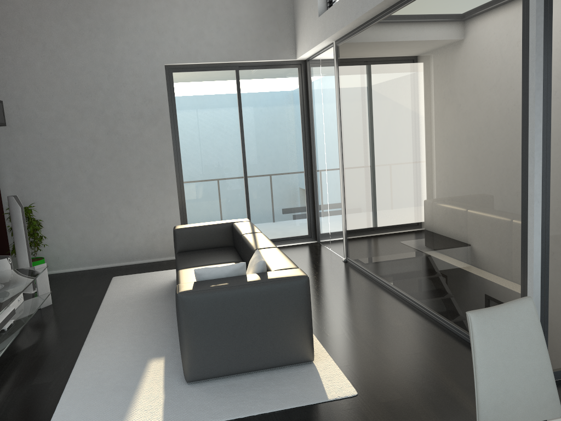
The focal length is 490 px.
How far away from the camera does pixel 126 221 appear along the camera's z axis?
6747 mm

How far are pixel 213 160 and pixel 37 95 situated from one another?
2.42 m

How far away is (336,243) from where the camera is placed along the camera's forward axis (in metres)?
6.54

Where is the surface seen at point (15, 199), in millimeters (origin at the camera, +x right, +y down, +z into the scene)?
(-3037, -122, 5559)

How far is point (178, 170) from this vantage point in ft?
22.7

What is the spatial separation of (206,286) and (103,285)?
3114 millimetres

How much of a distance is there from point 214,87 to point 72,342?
158 inches

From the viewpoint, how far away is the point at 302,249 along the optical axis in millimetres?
7018

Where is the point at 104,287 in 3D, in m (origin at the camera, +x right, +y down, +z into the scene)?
(-2.09, 0.92, 5.78)

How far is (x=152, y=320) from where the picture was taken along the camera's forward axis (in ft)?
14.9

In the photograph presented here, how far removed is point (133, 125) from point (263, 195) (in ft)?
6.82

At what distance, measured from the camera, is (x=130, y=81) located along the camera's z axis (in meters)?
6.52

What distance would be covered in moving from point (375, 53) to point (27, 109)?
4489 mm

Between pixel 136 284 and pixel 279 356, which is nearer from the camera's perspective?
pixel 279 356

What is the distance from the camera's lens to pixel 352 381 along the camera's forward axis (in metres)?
3.20

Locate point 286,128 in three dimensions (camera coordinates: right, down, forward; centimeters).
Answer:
(9, -121, 720)

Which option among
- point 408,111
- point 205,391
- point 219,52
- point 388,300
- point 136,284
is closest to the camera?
point 205,391

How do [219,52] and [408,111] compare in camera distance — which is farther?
[219,52]

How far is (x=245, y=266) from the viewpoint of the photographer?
3525mm

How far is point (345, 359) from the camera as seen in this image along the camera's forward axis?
3523 mm

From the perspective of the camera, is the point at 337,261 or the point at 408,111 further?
the point at 337,261

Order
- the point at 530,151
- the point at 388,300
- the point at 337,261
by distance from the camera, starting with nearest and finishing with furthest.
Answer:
the point at 530,151 → the point at 388,300 → the point at 337,261

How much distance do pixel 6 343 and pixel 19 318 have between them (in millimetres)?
616
